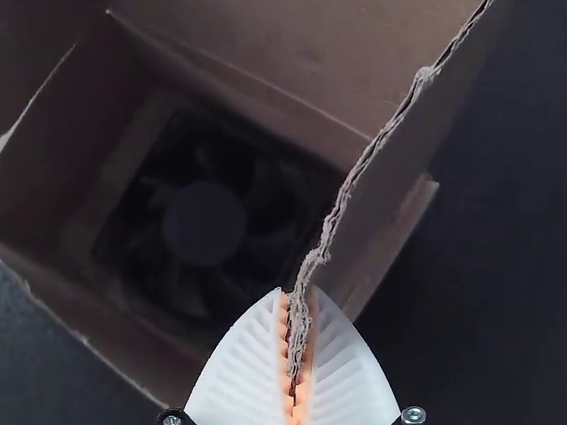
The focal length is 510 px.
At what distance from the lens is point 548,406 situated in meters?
0.241

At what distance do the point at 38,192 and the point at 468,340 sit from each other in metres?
0.249

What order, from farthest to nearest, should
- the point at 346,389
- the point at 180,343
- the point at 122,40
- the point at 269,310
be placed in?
the point at 180,343 → the point at 122,40 → the point at 269,310 → the point at 346,389

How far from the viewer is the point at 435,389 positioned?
255 millimetres

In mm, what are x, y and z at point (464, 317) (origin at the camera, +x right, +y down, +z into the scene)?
(98, 57, 257)

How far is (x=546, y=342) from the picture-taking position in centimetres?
24.7

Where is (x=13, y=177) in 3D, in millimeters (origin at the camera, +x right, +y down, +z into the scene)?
(-138, -19, 225)

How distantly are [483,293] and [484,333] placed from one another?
0.022 m

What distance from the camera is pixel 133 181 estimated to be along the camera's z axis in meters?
0.280

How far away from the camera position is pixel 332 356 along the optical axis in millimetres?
121

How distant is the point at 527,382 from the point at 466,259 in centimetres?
8.4

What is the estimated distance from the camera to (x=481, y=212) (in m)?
0.263

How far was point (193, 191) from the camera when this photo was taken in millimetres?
258

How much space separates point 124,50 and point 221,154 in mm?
78

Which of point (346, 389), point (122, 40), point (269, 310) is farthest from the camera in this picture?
point (122, 40)

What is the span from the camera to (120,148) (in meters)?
0.289

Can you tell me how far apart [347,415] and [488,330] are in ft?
0.591

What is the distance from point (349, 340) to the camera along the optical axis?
0.125 m

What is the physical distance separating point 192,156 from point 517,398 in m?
0.229

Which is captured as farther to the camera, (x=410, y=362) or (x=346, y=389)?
(x=410, y=362)

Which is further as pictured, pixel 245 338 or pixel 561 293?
pixel 561 293

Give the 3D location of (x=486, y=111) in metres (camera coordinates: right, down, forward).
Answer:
(0.117, -0.059, 0.269)

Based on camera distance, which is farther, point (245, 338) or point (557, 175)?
point (557, 175)
